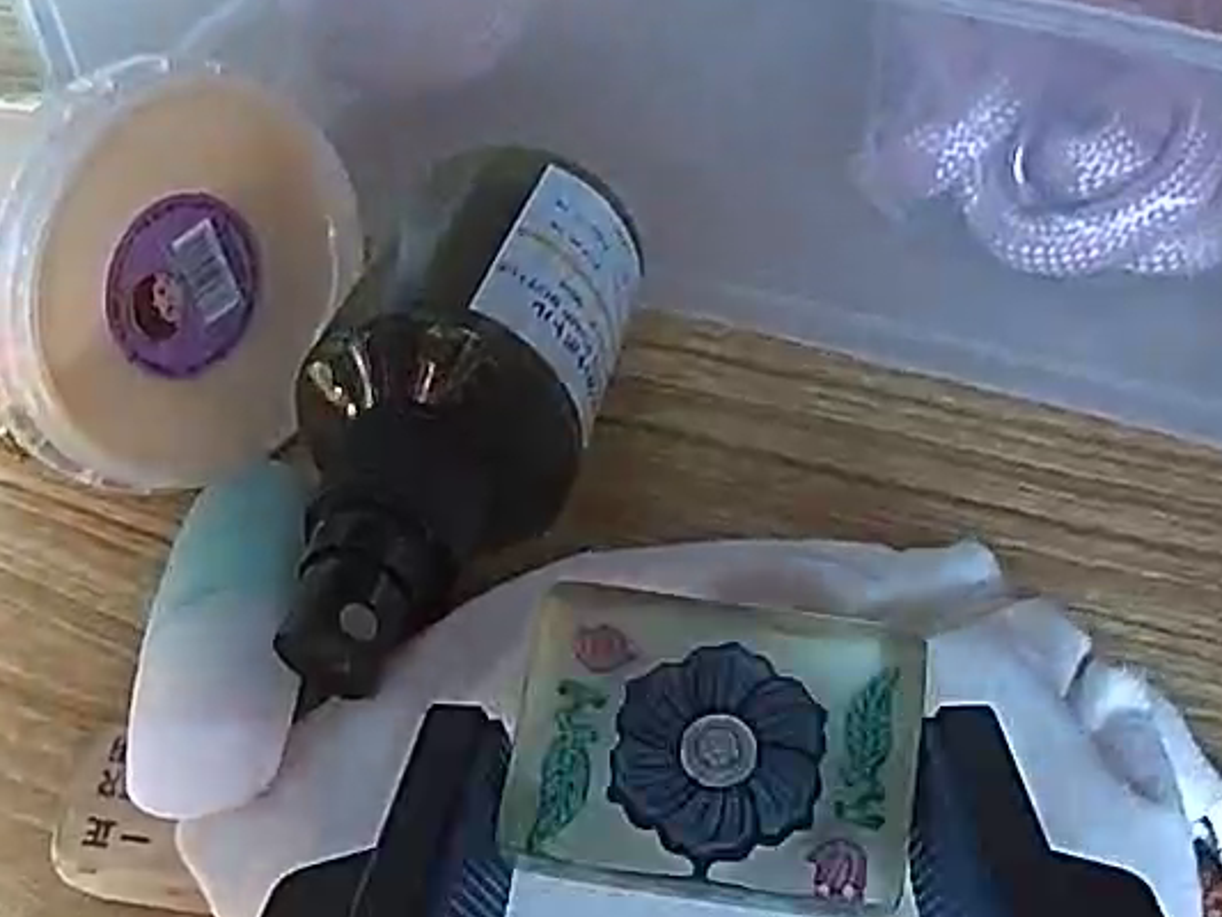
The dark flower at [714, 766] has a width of 1.9 cm.
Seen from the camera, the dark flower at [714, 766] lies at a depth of 11.4 cm.
